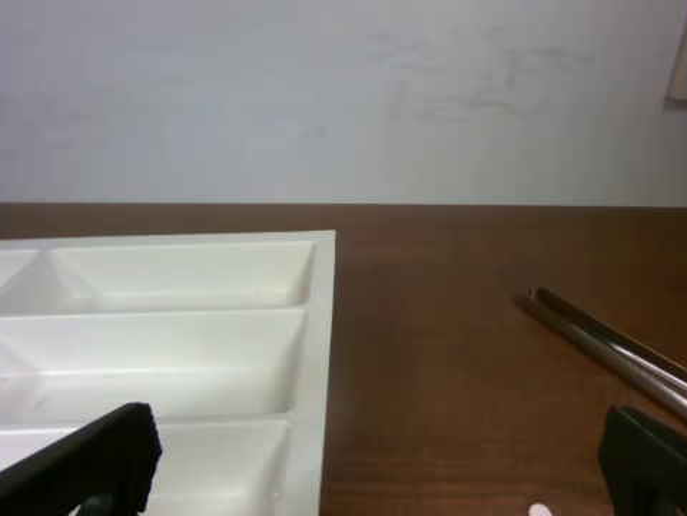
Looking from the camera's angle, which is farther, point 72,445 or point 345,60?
point 345,60

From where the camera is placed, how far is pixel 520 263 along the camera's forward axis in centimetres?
48.4

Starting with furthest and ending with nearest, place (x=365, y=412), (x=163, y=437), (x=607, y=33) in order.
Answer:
(x=607, y=33) > (x=365, y=412) > (x=163, y=437)

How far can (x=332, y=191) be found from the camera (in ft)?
2.066

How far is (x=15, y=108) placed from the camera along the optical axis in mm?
609

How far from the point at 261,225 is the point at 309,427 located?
0.373m

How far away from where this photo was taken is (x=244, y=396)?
0.329 metres

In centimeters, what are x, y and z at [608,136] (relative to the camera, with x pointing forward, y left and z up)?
(55.9, -33.4, 15.2)

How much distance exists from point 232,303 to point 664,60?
0.551 meters

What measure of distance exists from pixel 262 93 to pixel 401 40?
17.8 centimetres

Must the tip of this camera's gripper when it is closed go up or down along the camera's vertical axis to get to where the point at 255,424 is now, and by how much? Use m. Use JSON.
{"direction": "down", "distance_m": 0.053}

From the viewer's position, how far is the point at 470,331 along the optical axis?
1.271 ft

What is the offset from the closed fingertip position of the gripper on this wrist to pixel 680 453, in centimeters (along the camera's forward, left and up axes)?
(-2.7, -4.6, 0.4)

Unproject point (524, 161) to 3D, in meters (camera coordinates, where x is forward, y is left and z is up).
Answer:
(0.585, -0.235, 0.125)

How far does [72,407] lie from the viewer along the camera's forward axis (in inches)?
12.89

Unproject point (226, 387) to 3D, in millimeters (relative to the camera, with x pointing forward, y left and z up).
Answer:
(338, 83, -93)

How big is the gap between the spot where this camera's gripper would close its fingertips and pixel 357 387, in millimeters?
249

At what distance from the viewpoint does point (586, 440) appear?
0.287 m

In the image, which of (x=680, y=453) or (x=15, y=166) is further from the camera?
(x=15, y=166)

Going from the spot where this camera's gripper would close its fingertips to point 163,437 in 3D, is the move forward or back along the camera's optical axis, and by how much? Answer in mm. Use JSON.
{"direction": "forward", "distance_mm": 155}

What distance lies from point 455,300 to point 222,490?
0.256 m

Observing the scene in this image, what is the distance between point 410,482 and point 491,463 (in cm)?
5.2

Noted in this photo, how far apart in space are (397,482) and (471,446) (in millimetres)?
54

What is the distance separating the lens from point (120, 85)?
58.3cm

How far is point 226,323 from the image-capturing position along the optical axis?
34.4 centimetres

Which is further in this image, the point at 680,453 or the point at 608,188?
the point at 608,188

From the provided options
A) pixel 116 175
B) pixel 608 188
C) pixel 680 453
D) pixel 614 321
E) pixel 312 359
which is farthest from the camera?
pixel 116 175
